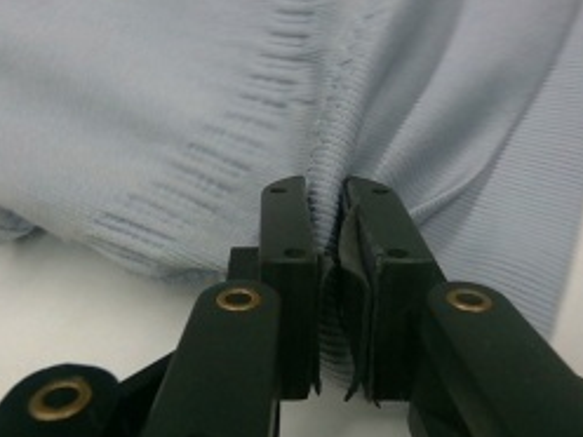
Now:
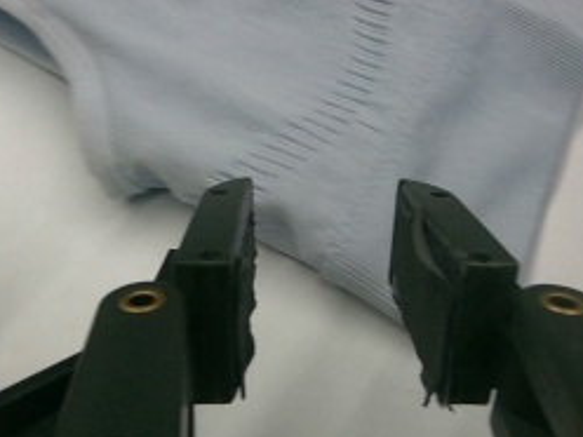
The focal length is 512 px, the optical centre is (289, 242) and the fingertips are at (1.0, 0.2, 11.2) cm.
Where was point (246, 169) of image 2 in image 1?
[142, 206]
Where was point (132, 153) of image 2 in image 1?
out of view
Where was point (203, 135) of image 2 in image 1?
[82, 153]
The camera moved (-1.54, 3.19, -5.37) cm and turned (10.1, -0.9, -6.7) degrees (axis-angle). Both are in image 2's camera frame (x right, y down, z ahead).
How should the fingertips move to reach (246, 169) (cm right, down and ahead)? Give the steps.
Same point in image 1: (142, 206)
Lens distortion: small
With the camera's turn undone = (142, 206) rotated by (-10.1, 0.9, 6.7) degrees = (151, 280)
Disparity in y = 280 - 169 = 111 px
Pixels from centre = 280 - 242 = 38 px
Depth = (focal length · move down - pixels from centre · move ahead) / disparity = (512 · 3.19 - 38 · (-5.37)) / 111 = (1633.28 - (-204.06)) / 111 = 1837.34 / 111 = 16.6 cm
Right of the camera = (x - centre x) · depth / focal length = (246 - 289) · 16.6 / 512 = -1.4 cm
Down from the camera = (y - centre y) · depth / focal length = (169 - 242) · 16.6 / 512 = -2.4 cm
Offset = (right, down, depth) - fingertips = (-1.4, -2.4, 16.6) - (1.0, 0.2, 11.2) = (-2.4, -2.6, 5.4) cm
Would the fingertips close on that exact spot? no
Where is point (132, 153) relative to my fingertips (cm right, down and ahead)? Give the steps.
Same point in image 1: out of view, so can't triangulate
Depth by eye ≈ 17.3 cm
Right of the camera = (x - centre x) · depth / focal length = (132 - 289) · 17.3 / 512 = -5.3 cm
Down from the camera = (y - centre y) · depth / focal length = (153 - 242) · 17.3 / 512 = -3.0 cm
Offset = (right, down, depth) - fingertips = (-5.3, -3.0, 17.3) - (1.0, 0.2, 11.2) = (-6.3, -3.2, 6.1) cm
Would the fingertips close on that exact spot? no
